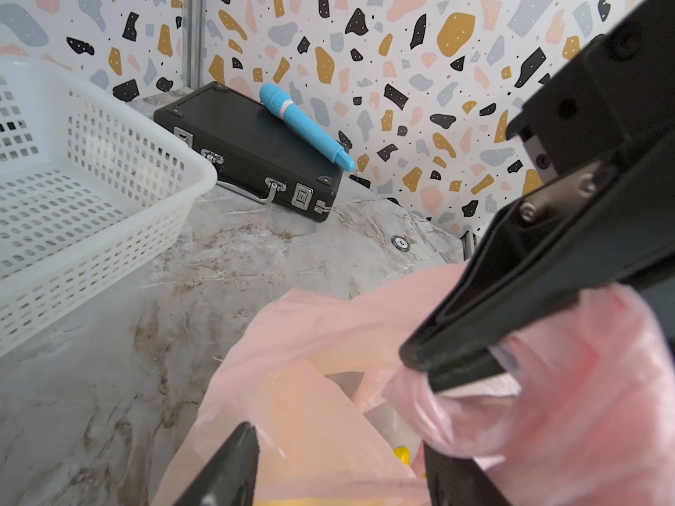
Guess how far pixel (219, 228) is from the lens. 42.3 cm
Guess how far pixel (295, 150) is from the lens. 52.8 cm
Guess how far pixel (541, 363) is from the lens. 6.3 cm
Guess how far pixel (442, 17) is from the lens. 54.1 cm
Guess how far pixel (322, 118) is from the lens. 68.7 cm
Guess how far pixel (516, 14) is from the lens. 51.4 cm
